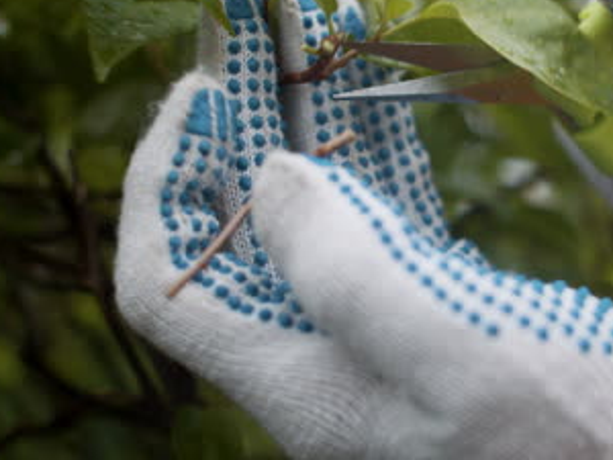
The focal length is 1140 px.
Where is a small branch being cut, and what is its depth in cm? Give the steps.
Location: (242, 217)
Edge pixels: (166, 291), (352, 131)
Size in the image = sqrt((352 - 166)^2 + (291 - 131)^2) = 245 px
Real size: about 7.0 cm
Distance = focal length * real size / size in the image = 1140 * 7.0 / 245 = 32.6 cm
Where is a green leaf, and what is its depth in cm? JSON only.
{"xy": [526, 43], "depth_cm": 34.3}
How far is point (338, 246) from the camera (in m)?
0.303
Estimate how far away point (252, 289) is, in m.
0.333
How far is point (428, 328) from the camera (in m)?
0.300
